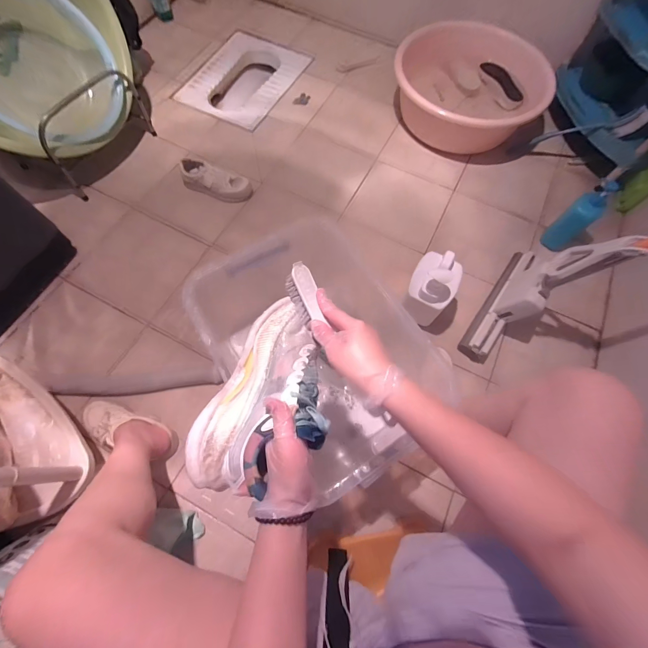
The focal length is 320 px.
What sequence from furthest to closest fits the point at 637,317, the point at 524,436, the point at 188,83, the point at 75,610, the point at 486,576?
1. the point at 188,83
2. the point at 637,317
3. the point at 524,436
4. the point at 486,576
5. the point at 75,610

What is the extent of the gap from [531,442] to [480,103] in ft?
4.141

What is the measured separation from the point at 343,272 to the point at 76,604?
775 millimetres

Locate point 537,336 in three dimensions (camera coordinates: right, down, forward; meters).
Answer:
(0.627, 0.037, 0.946)

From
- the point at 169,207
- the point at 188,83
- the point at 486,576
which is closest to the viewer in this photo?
the point at 486,576

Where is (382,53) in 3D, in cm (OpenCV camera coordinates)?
(24.0, -111.4, 132.7)

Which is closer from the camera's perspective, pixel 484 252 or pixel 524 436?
pixel 524 436

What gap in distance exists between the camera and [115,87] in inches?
38.18

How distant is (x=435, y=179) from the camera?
1157 mm

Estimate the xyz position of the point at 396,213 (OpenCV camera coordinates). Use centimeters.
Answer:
(24.4, -37.4, 109.1)

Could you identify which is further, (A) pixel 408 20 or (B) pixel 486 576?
(A) pixel 408 20

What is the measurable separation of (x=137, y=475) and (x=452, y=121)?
4.355 ft

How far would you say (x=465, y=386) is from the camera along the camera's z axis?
2.858ft

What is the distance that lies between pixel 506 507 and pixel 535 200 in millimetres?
1174

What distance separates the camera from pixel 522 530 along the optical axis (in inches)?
10.80

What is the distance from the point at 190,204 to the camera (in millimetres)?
1068

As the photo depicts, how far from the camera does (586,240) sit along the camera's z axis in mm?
943

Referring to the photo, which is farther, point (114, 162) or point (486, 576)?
point (114, 162)

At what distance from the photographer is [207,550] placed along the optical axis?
0.701 metres

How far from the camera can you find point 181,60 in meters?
1.317

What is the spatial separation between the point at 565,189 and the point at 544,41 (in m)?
0.521

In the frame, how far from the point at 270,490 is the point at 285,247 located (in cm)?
50.8

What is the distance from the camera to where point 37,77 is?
1000mm
